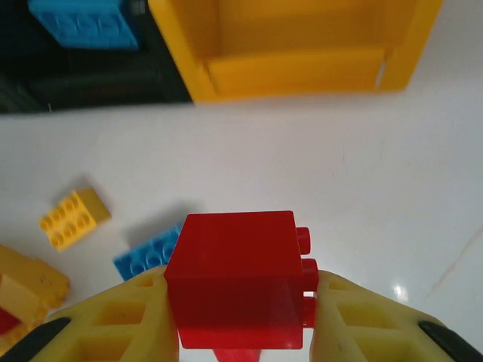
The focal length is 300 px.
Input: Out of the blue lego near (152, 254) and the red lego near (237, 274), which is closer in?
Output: the red lego
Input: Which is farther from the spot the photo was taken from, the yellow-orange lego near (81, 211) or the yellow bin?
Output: the yellow-orange lego
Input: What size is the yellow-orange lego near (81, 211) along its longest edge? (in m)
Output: 0.051 m
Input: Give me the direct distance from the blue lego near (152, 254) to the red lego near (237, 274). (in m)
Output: 0.156 m
